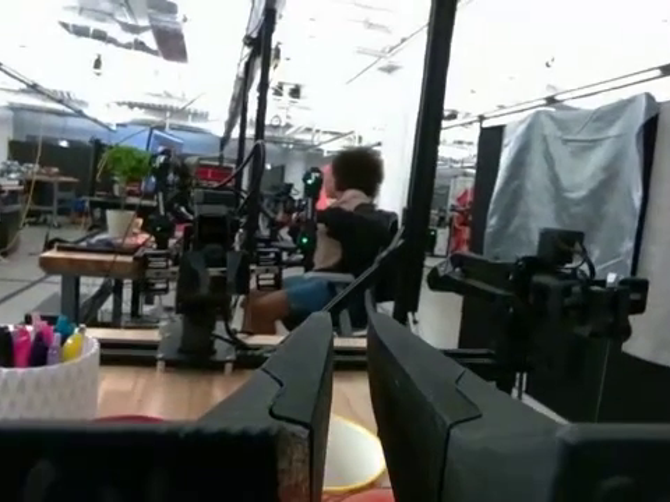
Prompt: Out of the spot at column 74, row 59 and the spot at column 127, row 187, which one is the farther away?
Response: The spot at column 74, row 59.

Prompt: Out of the spot at column 519, row 35 and the spot at column 314, row 148, which one is the farther away?
Response: The spot at column 314, row 148.

Prompt: Out of the spot at column 91, row 261 and the spot at column 459, row 278, which one is the farther away?
Response: The spot at column 91, row 261.

Prompt: i need the depth for the spot at column 595, row 197
A rough figure will do.
Response: 7 ft.

Prompt: So how far is the spot at column 127, row 187 from the spot at column 314, row 148? A rough figure will do.
Response: 9 ft.

